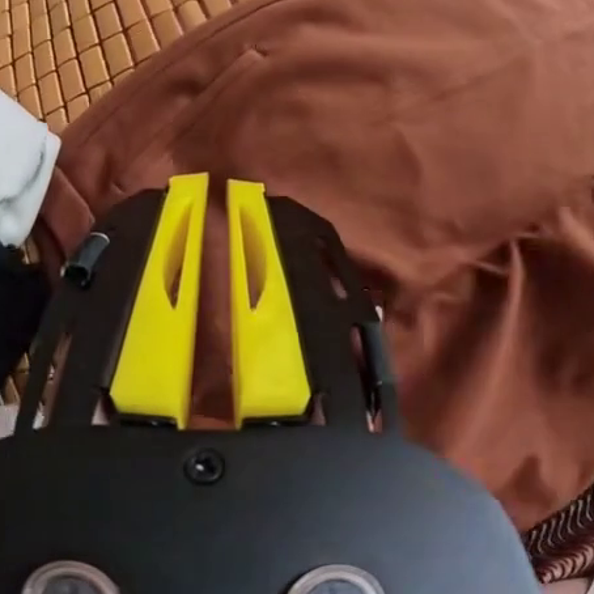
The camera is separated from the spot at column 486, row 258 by 9.6 in.
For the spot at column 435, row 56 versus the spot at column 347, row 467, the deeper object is the spot at column 435, row 56.
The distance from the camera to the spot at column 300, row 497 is 2.2 in.
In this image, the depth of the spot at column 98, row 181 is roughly 9.1 in.
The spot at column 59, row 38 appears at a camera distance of 8.5 in.
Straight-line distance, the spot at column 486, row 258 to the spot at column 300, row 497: 9.2 in.
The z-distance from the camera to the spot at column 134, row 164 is 9.1 in.
